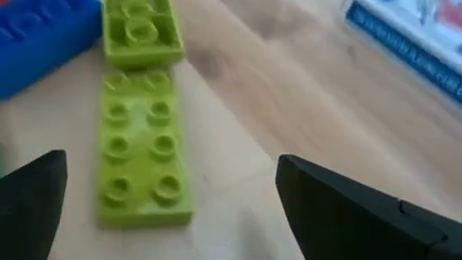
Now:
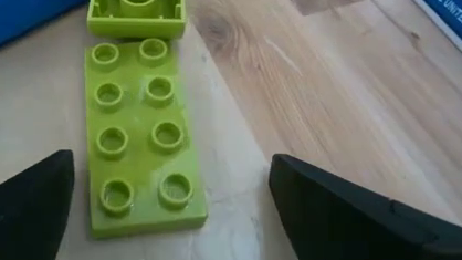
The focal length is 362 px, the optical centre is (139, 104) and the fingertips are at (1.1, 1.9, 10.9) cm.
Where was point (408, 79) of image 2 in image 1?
[356, 82]
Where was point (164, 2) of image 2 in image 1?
[161, 38]
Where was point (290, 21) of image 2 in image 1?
[257, 47]
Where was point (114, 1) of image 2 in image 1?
[120, 41]
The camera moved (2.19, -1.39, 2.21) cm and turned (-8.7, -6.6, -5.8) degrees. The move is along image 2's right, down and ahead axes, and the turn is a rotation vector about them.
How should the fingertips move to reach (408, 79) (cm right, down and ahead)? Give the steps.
Match in image 1: (356, 82)
Lens distortion: small
Without the rotation = (356, 82) rotated by (8.7, 6.6, 5.8) degrees = (426, 49)
Parallax in y = 49 - 79 = -30 px
Pixels from centre = 49 - 104 = -55 px
Depth = (focal length × move down - pixels from centre × move ahead) / parallax = (362 × (-1.39) - (-55) × 2.21) / (-30) = (-503.18 - (-121.55)) / (-30) = -381.63 / (-30) = 12.7 cm
Right of the camera = (x - centre x) × depth / focal length = (408 - 139) × 12.7 / 362 = 9.4 cm
Down from the camera = (y - centre y) × depth / focal length = (79 - 104) × 12.7 / 362 = -0.9 cm
From the fingertips = (right, down, depth) - fingertips = (9.4, -0.9, 12.7) - (1.1, 1.9, 10.9) = (8.3, -2.8, 1.8) cm
Is that point where the fingertips would close? no
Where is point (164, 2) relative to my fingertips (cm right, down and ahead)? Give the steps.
Match in image 1: (161, 38)
Lens distortion: small
Without the rotation = (161, 38) rotated by (8.7, 6.6, 5.8) degrees = (215, -17)
Parallax in x = 215 - 164 = 51 px
Pixels from centre = 215 - 139 = 76 px
Depth = (focal length × move right - pixels from centre × move ahead) / parallax = (362 × 2.19 - 76 × 2.21) / 51 = (792.78 - 167.96) / 51 = 624.82 / 51 = 12.3 cm
Right of the camera = (x - centre x) × depth / focal length = (164 - 139) × 12.3 / 362 = 0.8 cm
Down from the camera = (y - centre y) × depth / focal length = (2 - 104) × 12.3 / 362 = -3.5 cm
From the fingertips = (right, down, depth) - fingertips = (0.8, -3.5, 12.3) - (1.1, 1.9, 10.9) = (-0.3, -5.4, 1.4) cm
Is that point where the fingertips would close? no
